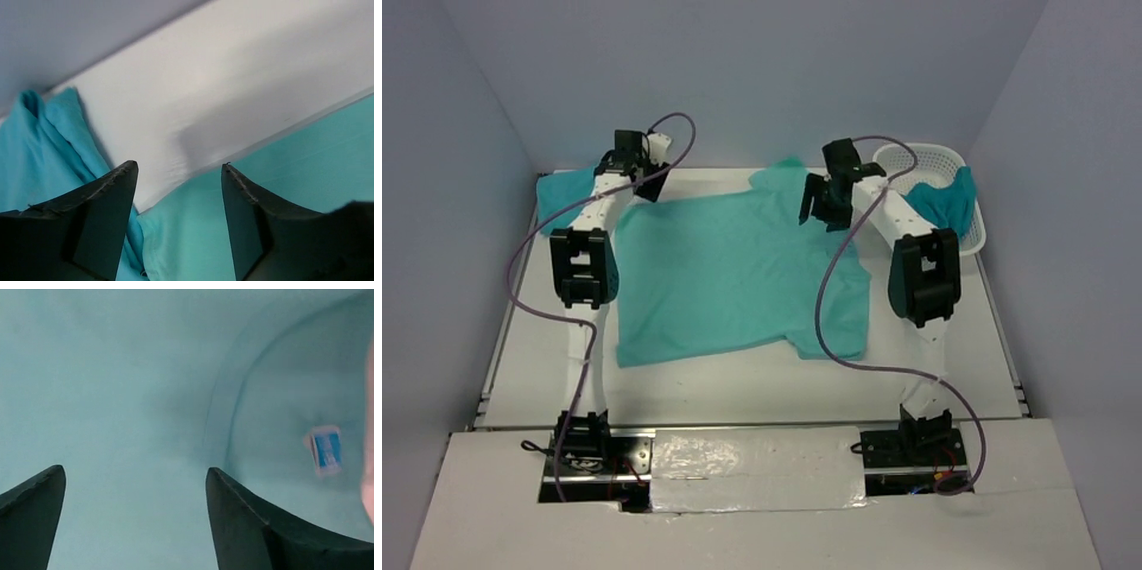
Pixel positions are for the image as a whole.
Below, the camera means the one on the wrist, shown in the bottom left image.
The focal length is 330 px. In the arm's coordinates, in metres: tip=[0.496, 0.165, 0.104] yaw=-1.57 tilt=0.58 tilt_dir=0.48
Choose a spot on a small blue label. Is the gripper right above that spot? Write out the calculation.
Small blue label: at (326, 450)
Spot straight below the gripper: (173, 421)
Offset right in the picture: about 0.094 m
Offset up in the picture: about -0.009 m
Picture right, in the arm's axes = (cos(yaw), sin(yaw)) = (cos(-1.57), sin(-1.57)) = (0.001, -1.000)
Picture up, in the arm's axes = (-sin(yaw), cos(yaw)) = (1.000, 0.001)
Move = offset right * picture right + offset up * picture up = 0.094 * (0.001, -1.000) + (-0.009) * (1.000, 0.001) = (-0.009, -0.094) m
New position = tip + move = (0.496, 0.165) + (-0.009, -0.094) = (0.487, 0.071) m
Length of the move = sqrt((-0.009)^2 + (-0.094)^2) = 0.094 m
Lined up (within 0.02 m)? 0.094 >= 0.02, so no
